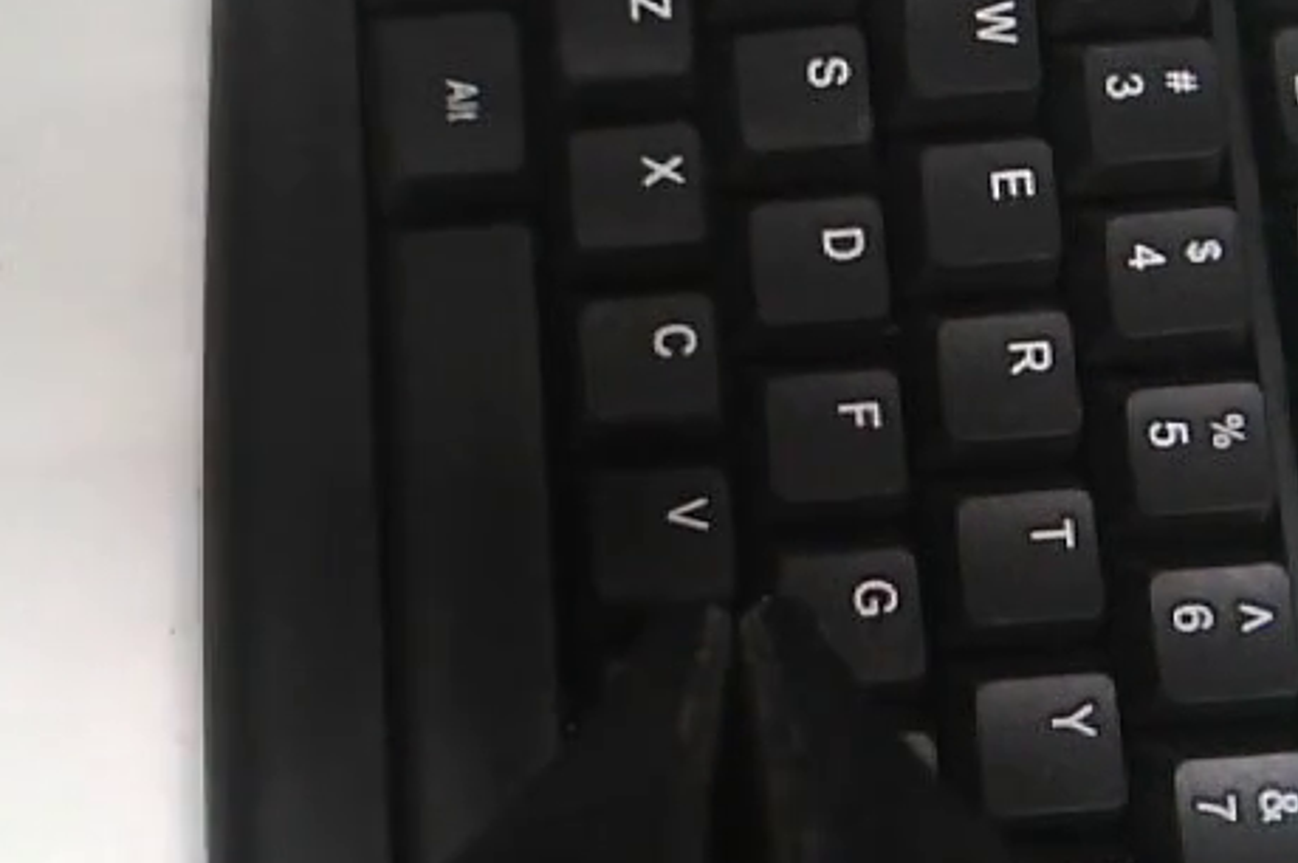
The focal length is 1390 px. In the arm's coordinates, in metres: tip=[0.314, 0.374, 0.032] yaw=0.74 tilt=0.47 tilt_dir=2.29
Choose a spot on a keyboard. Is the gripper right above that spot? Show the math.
Keyboard: pixel (921, 201)
Going straight down, the gripper lands at: (723, 739)
Gap right in the picture ≈ 0.021 m
Gap up in the picture ≈ 0.058 m
Picture right, in the arm's axes = (cos(yaw), sin(yaw)) = (cos(0.74), sin(0.74)) = (0.738, 0.674)
Picture up, in the arm's axes = (-sin(yaw), cos(yaw)) = (-0.674, 0.738)
Move = gap right * picture right + gap up * picture up = 0.021 * (0.738, 0.674) + 0.058 * (-0.674, 0.738) = (-0.024, 0.057) m
New position = tip + move = (0.314, 0.374) + (-0.024, 0.057) = (0.290, 0.431) m
Distance to move = sqrt((-0.024)^2 + 0.057^2) = 0.062 m
Lined up (within 0.02 m)? 0.062 >= 0.02, so no
